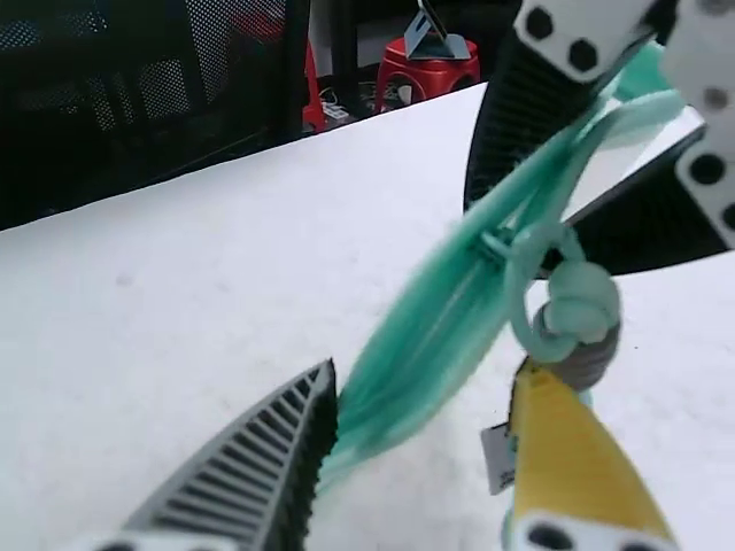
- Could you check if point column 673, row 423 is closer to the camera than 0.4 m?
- yes
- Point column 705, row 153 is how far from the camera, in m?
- 0.096 m
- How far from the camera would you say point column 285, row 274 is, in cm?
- 38.2 cm
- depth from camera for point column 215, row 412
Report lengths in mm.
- 296 mm
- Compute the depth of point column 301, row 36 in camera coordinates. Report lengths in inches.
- 25.4 in
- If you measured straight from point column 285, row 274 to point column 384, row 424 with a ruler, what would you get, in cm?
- 25.0 cm
